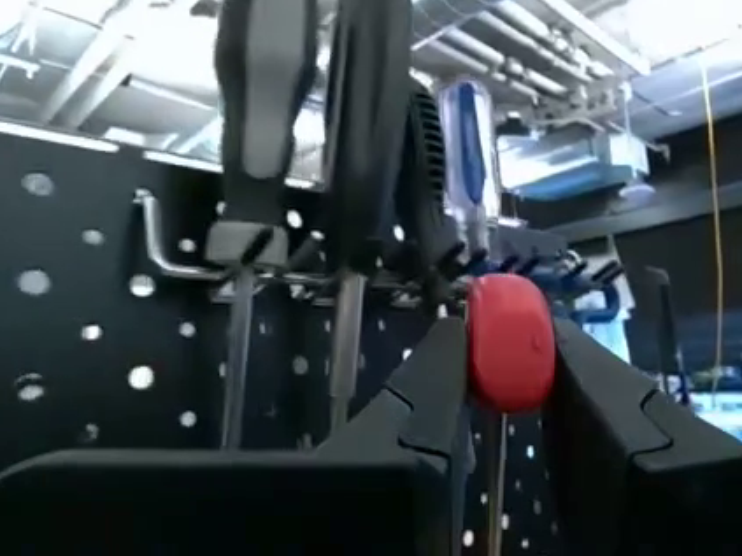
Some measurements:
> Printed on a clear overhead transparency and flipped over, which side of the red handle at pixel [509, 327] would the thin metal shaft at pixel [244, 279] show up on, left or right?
Right.
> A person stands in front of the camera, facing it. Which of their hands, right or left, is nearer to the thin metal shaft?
Right.
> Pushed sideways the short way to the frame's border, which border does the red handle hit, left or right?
Right.
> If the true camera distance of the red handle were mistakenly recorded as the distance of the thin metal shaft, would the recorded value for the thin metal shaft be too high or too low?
Too low.
